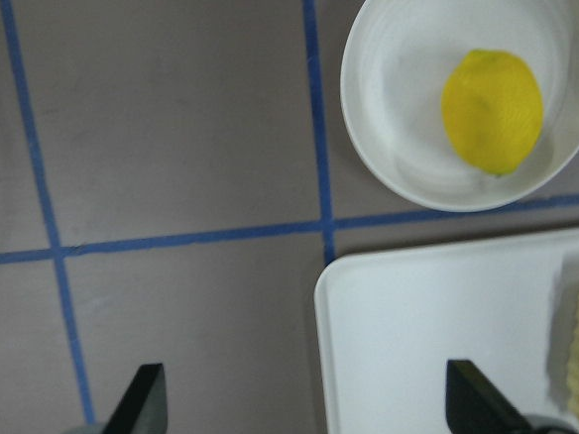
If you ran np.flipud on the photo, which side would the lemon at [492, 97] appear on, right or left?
Right
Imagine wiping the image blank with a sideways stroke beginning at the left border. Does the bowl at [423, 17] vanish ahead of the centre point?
No
